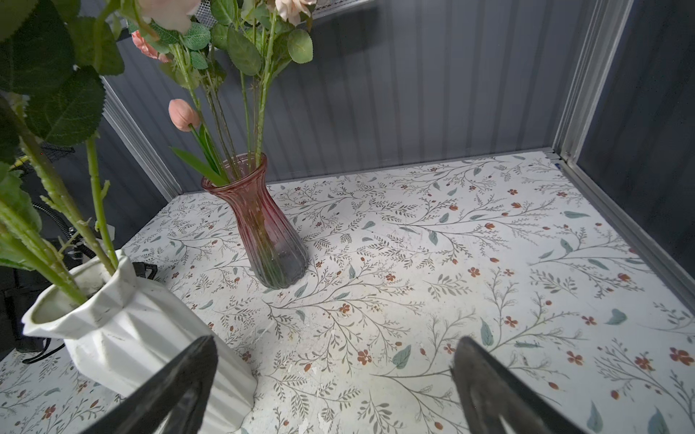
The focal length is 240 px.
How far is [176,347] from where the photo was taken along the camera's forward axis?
22.3 centimetres

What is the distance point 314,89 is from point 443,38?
0.302m

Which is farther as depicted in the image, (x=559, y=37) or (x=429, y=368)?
(x=559, y=37)

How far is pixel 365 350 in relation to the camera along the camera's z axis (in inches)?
13.11

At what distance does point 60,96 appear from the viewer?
5.88 inches

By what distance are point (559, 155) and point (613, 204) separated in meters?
0.164

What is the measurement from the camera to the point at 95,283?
0.218 meters

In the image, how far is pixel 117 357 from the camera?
0.627 ft

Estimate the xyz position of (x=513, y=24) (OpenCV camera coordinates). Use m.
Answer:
(0.346, -0.339, 0.470)

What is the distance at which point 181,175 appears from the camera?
0.887 meters

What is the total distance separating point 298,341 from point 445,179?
17.69 inches

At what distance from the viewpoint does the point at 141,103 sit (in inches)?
29.16

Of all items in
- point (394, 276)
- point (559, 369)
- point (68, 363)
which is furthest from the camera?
point (68, 363)

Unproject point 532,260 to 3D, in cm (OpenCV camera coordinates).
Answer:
(30.0, 6.9, 36.9)

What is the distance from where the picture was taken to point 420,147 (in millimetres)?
654

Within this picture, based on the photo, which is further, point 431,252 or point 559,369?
point 431,252

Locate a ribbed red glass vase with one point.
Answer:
(269,232)

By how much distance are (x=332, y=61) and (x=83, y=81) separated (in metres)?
0.511
